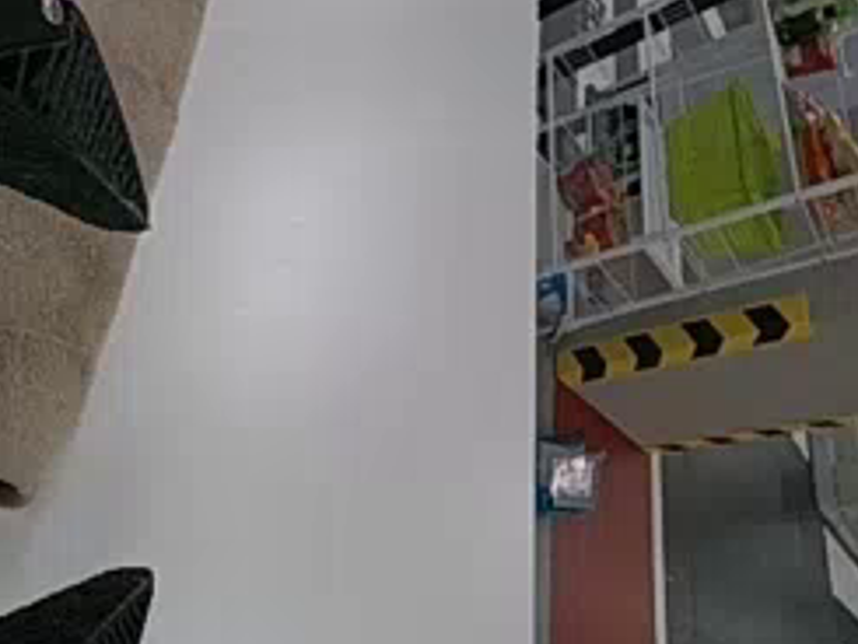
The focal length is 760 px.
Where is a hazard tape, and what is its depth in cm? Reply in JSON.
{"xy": [768, 323], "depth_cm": 219.9}
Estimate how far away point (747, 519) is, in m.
4.321
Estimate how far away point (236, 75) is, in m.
0.439
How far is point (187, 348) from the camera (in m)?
0.375
